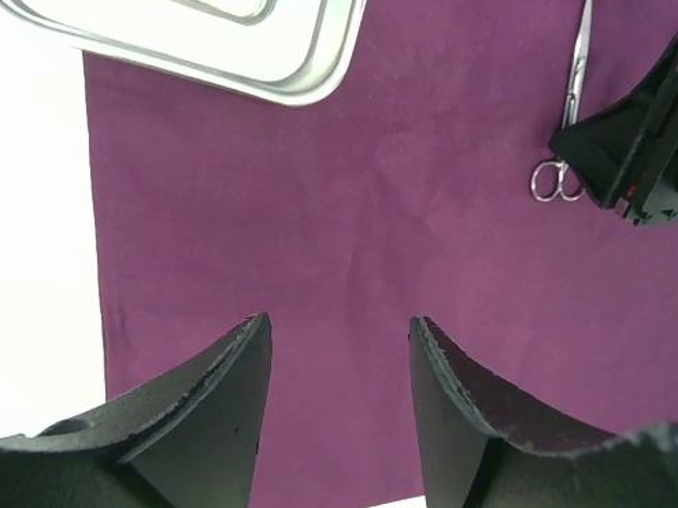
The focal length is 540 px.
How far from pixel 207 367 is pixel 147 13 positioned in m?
0.22

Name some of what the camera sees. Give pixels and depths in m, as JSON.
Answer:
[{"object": "tray", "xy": [319, 70], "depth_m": 0.280}]

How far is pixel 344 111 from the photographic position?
30.8 cm

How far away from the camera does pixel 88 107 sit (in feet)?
0.87

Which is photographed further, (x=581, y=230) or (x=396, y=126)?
(x=581, y=230)

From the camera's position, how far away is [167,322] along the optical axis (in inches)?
12.25

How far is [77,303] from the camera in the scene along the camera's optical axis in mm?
291

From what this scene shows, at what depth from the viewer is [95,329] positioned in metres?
0.30

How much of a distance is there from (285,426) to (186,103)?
215 millimetres

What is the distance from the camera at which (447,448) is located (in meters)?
0.09

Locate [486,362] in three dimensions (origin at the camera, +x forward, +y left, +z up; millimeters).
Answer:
(407, -113, -83)

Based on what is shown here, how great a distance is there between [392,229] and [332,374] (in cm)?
10.6

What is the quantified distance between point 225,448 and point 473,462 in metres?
0.05

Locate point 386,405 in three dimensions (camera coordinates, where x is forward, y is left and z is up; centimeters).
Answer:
(38.7, -3.5, -11.0)

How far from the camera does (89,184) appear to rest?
0.28m

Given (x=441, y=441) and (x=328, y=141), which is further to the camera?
(x=328, y=141)

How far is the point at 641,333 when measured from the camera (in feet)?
1.51

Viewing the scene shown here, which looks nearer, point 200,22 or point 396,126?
point 200,22
